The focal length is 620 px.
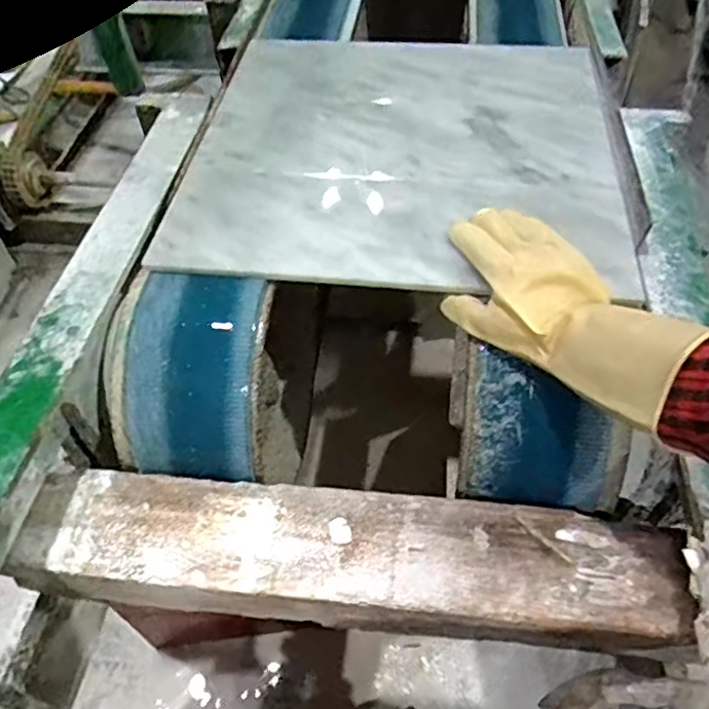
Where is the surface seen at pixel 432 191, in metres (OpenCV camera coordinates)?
(0.078, -0.165, 0.624)

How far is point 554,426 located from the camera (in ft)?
1.684

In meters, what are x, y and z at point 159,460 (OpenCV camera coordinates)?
(-0.178, 0.097, 0.565)

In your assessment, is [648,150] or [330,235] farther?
[648,150]

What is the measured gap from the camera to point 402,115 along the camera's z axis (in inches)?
27.21

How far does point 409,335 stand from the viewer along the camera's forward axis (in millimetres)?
1460

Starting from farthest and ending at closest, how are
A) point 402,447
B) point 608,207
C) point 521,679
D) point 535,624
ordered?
point 402,447 > point 521,679 > point 608,207 > point 535,624

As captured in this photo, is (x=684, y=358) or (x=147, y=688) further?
(x=147, y=688)

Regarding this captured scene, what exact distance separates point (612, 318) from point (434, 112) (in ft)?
1.262

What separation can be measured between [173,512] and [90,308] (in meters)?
0.211

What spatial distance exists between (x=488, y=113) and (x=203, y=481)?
1.678 ft

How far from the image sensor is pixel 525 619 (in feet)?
1.564

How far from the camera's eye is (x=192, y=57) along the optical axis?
1388 mm

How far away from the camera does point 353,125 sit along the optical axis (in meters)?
0.693

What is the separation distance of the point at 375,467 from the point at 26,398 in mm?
861

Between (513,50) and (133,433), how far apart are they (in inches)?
25.99

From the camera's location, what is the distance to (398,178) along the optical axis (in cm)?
64.1

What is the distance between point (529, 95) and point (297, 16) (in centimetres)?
37.1

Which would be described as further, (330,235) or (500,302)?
(330,235)

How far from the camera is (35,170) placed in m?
1.372

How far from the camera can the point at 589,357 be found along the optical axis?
0.438 metres

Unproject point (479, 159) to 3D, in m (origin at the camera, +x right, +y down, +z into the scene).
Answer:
(0.133, -0.207, 0.656)

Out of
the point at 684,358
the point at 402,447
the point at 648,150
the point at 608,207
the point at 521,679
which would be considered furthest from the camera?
the point at 402,447
